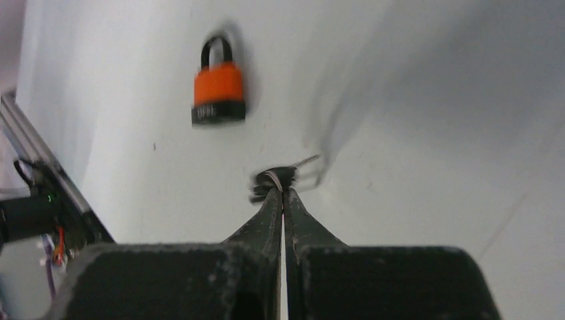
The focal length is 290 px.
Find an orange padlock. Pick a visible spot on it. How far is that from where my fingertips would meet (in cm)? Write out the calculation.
Where the fingertips would meet: pixel (283, 194), depth ≈ 14.9 cm
Orange padlock: pixel (218, 108), depth ≈ 21.4 cm
Ahead = object depth - fingertip depth = 21.4 - 14.9 = 6.5 cm
Right of the fingertips ≈ -4.9 cm
Down from the fingertips ≈ -5.6 cm
Distance = √(ahead² + right² + down²) = √(6.5² + (-4.9)² + (-5.6)²) = 9.9 cm
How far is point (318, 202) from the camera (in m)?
0.199
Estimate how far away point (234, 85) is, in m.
0.217
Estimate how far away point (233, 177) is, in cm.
24.1
